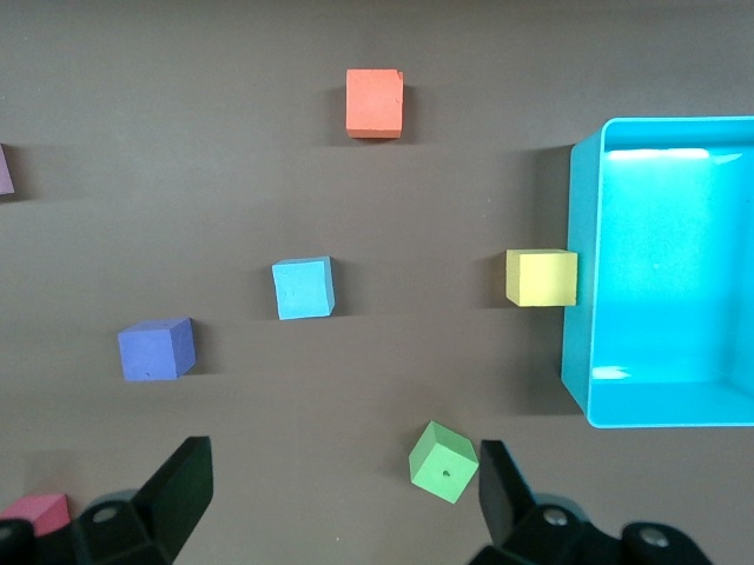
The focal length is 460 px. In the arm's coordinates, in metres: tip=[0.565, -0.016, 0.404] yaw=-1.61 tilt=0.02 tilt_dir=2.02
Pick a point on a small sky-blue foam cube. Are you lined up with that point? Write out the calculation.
Small sky-blue foam cube: pixel (304, 293)
Spot straight below the gripper: (375, 290)
Error right in the image ≈ -0.078 m
Error up in the image ≈ 0.005 m
Image right, in the arm's axes = (cos(yaw), sin(yaw)) = (cos(-1.61), sin(-1.61)) = (-0.039, -0.999)
Image up, in the arm's axes = (-sin(yaw), cos(yaw)) = (0.999, -0.039)
Move = error right × image right + error up × image up = -0.078 × (-0.039, -0.999) + 0.005 × (0.999, -0.039) = (0.008, 0.078) m
Target = tip + move = (0.565, -0.016) + (0.008, 0.078) = (0.573, 0.062) m
Length of the move = √(0.008² + 0.078²) = 0.078 m
Lined up (within 0.02 m)? 0.078 ≥ 0.02, so no
